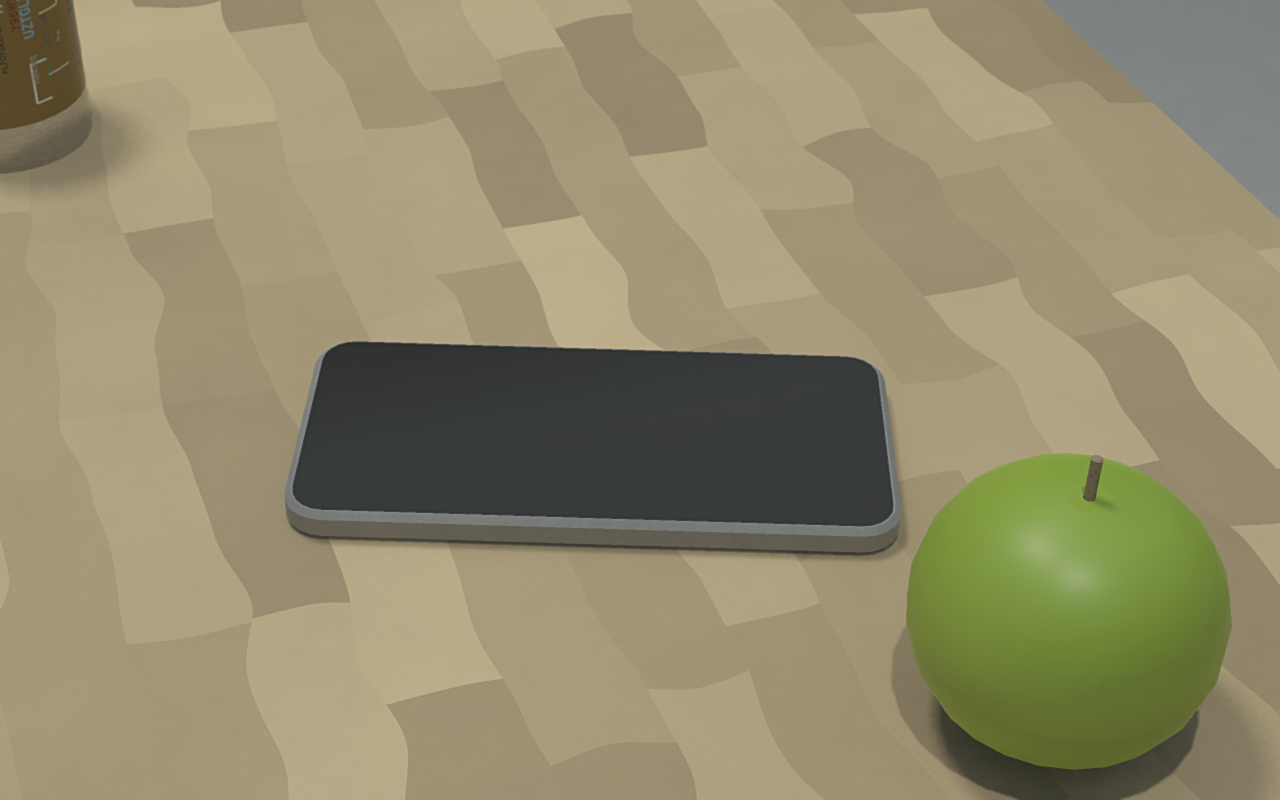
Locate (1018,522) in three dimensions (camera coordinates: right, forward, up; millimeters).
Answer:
(76, 417, -25)

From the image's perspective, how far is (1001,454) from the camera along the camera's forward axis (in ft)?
1.74

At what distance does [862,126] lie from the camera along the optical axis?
660 mm

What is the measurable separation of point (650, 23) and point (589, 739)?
33.5 centimetres

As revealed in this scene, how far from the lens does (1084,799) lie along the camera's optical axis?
43.7cm

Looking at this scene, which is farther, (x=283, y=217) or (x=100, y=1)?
(x=100, y=1)

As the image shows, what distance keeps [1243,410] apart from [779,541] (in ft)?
0.46

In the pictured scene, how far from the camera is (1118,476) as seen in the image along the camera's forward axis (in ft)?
1.40

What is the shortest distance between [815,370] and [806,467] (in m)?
0.04

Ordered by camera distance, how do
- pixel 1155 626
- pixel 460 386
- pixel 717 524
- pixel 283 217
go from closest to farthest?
pixel 1155 626 < pixel 717 524 < pixel 460 386 < pixel 283 217

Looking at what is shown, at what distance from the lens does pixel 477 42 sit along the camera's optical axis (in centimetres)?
69.9

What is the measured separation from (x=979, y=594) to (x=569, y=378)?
0.513 feet

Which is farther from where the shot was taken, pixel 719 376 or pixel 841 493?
pixel 719 376

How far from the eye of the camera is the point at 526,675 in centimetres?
46.2

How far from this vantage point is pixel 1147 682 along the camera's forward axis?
40.8 cm

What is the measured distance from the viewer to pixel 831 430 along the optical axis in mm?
522

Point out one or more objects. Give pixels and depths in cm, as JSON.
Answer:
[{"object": "phone", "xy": [596, 448], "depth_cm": 51.4}]

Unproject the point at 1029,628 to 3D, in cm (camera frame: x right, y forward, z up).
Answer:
(7.7, 40.8, -4.5)
